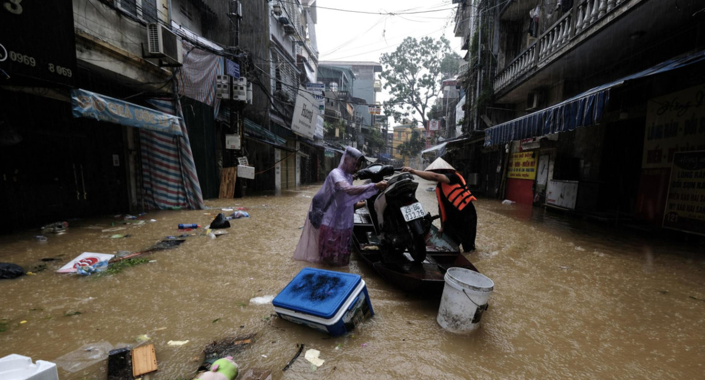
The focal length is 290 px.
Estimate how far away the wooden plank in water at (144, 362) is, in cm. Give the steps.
Endpoints: (145, 344), (144, 374)
Physical span ≈ 18.4 cm
Span in the image = √((145 − 144)² + (374 − 344)²) = 30 px
Distance = focal length × physical span / span in the image = 290 × 18.4 / 30 = 177.9 cm
